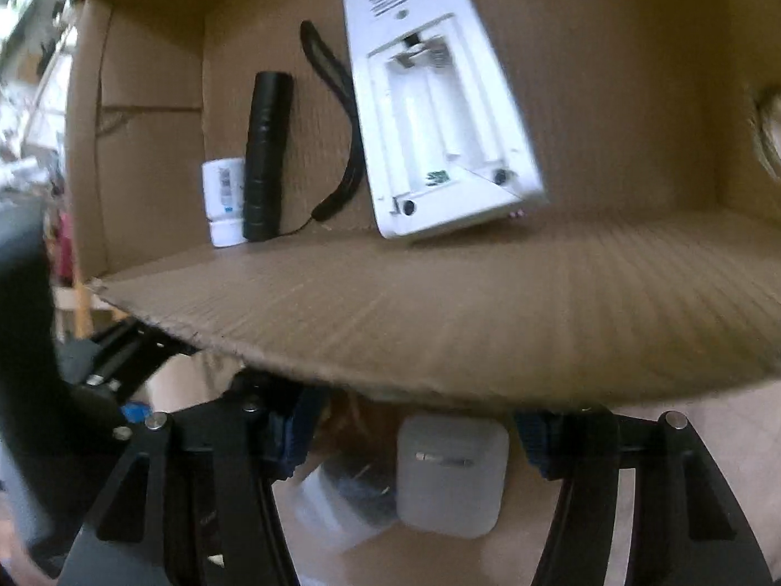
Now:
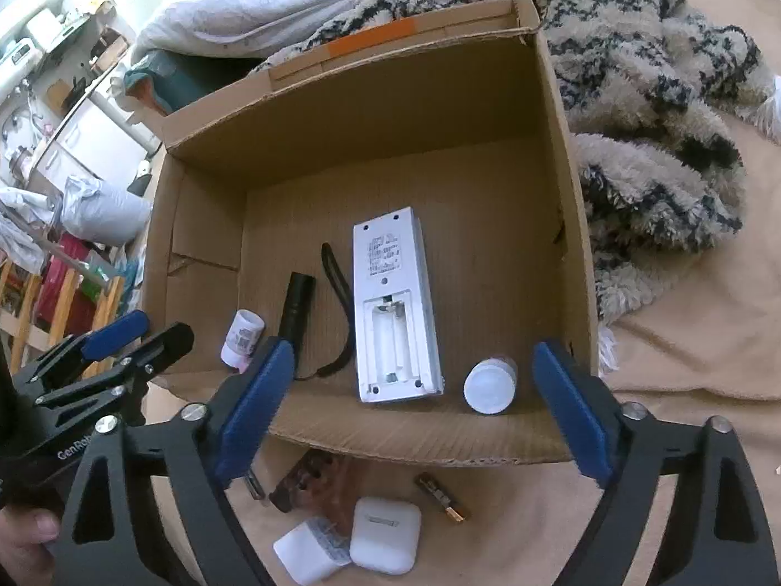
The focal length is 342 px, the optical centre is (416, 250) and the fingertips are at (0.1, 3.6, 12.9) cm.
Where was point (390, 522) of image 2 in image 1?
[459, 460]
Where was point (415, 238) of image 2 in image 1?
out of view
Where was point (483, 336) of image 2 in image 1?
[587, 108]
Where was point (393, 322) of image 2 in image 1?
[428, 80]
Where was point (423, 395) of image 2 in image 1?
[515, 201]
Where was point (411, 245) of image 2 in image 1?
out of view
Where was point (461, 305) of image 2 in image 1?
[541, 60]
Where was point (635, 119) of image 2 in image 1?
out of view
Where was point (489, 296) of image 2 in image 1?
[586, 44]
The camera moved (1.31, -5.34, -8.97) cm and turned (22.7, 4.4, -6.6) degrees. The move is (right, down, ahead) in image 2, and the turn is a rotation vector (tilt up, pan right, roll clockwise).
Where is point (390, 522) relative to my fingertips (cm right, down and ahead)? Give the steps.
Same point in image 1: (459, 460)
Lens distortion: too large to triangulate
Estimated depth ≈ 15.5 cm
Right of the camera ≈ -1.5 cm
Down from the camera ≈ 16.1 cm
From the fingertips = (right, down, depth) - fingertips = (-1.5, 16.1, 15.5) - (0.1, 3.6, 12.9) = (-1.6, 12.5, 2.6) cm
Would the fingertips close on that exact spot? no
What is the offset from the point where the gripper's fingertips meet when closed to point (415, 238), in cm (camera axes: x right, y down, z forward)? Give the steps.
Same point in image 1: out of view, so can't triangulate
Estimated depth ≈ 21.3 cm
Right of the camera = (x - centre x) * depth / focal length = (415 - 416) * 21.3 / 342 = -0.1 cm
Down from the camera = (y - centre y) * depth / focal length = (238 - 250) * 21.3 / 342 = -0.7 cm
From the fingertips = (right, down, depth) - fingertips = (-0.1, -0.7, 21.3) - (0.1, 3.6, 12.9) = (-0.2, -4.3, 8.4) cm
Would the fingertips close on that exact spot? no
